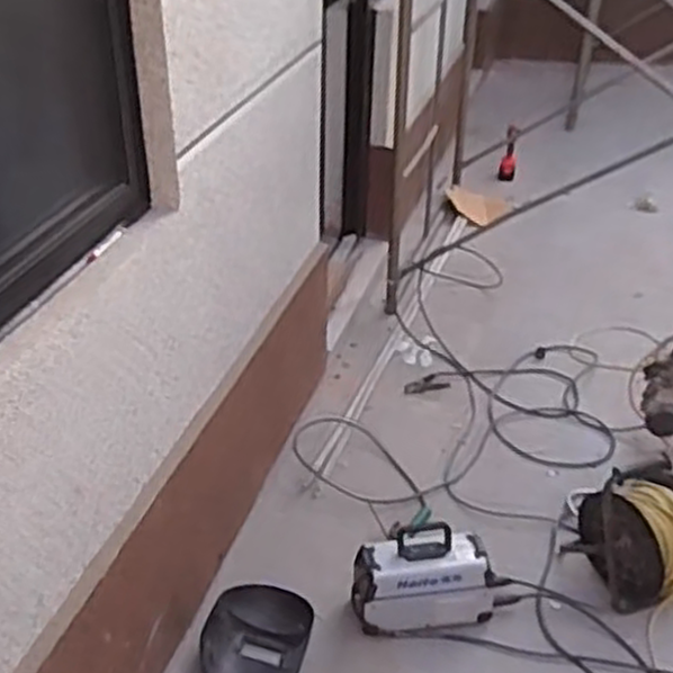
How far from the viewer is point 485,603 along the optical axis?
197.7 centimetres

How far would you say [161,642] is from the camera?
1807 millimetres

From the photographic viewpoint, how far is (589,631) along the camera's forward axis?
198.4 cm

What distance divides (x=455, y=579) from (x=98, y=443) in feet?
2.98

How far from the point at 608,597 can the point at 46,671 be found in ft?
4.40

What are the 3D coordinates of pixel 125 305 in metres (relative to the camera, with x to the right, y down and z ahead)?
(-0.381, -0.055, 1.481)

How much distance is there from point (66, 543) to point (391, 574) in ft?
2.65

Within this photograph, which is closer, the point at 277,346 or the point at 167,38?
the point at 167,38

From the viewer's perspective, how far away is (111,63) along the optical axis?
4.840ft

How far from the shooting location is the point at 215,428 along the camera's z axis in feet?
6.23

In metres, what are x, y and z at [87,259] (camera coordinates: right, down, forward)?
(-0.443, -0.136, 1.458)

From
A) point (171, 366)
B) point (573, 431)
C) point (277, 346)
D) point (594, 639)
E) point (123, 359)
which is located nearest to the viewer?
point (123, 359)

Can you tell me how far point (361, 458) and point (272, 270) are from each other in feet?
2.08

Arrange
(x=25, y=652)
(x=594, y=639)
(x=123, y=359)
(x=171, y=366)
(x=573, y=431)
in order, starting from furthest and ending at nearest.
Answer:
(x=573, y=431) > (x=594, y=639) > (x=171, y=366) > (x=123, y=359) > (x=25, y=652)

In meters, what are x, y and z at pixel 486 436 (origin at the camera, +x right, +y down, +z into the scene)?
(0.448, 0.313, 2.641)

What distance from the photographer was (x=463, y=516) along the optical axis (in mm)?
2296

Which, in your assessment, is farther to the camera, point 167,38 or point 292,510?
point 292,510

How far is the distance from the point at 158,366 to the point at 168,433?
0.16 metres

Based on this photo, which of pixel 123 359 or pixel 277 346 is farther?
pixel 277 346

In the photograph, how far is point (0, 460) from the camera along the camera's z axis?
1172 millimetres

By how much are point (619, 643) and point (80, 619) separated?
1.24 m

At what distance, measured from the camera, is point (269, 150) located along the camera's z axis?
6.787ft

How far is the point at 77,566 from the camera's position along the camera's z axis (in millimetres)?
1431
